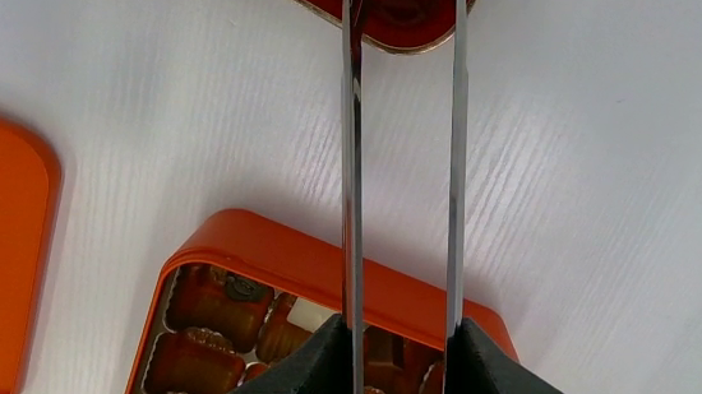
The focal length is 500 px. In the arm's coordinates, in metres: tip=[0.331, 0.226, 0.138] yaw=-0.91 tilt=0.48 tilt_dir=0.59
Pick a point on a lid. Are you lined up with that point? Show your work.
Lid: pixel (29, 167)
Going straight down, the gripper lands at: (397, 211)
Gap right in the image ~ -0.179 m
Gap up in the image ~ 0.025 m
Image right, in the arm's axes = (cos(yaw), sin(yaw)) = (cos(-0.91), sin(-0.91)) = (0.614, -0.790)
Image up, in the arm's axes = (-sin(yaw), cos(yaw)) = (0.790, 0.614)
Move = gap right * image right + gap up * image up = -0.179 * (0.614, -0.790) + 0.025 * (0.790, 0.614) = (-0.090, 0.157) m
Target = tip + move = (0.331, 0.226) + (-0.090, 0.157) = (0.241, 0.383) m
Length of the move = sqrt((-0.090)**2 + 0.157**2) = 0.181 m
Lined up (within 0.02 m)? 0.181 >= 0.02, so no
